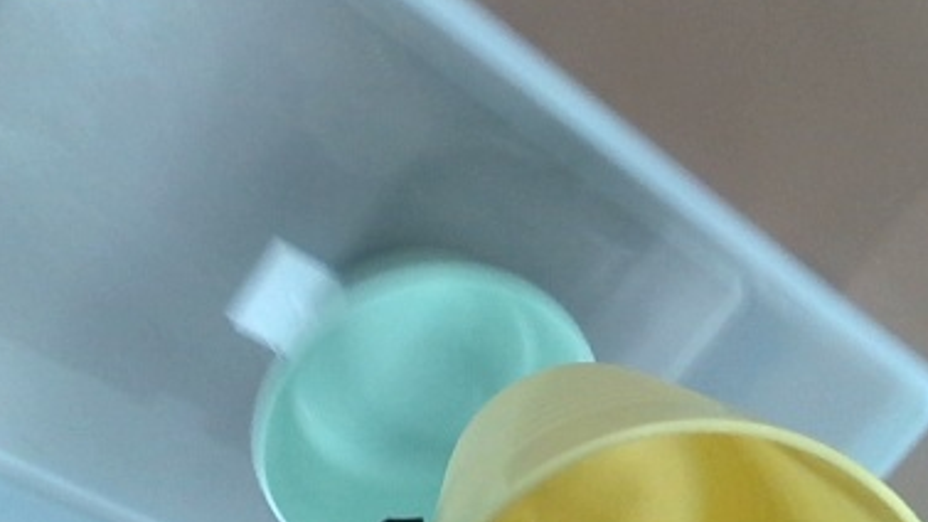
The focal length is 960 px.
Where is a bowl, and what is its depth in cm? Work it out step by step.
Pixel: (395, 412)
Endpoints: (275, 516), (508, 276)
Apparent size = √((508 - 275)² + (516 - 276)²) = 334 px
Actual size ≈ 12.0 cm
Distance = focal length × actual size / apparent size = 960 × 12.0 / 334 = 34.5 cm
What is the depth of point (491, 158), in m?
0.348
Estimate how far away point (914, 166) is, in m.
0.394
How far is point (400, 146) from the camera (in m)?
0.339
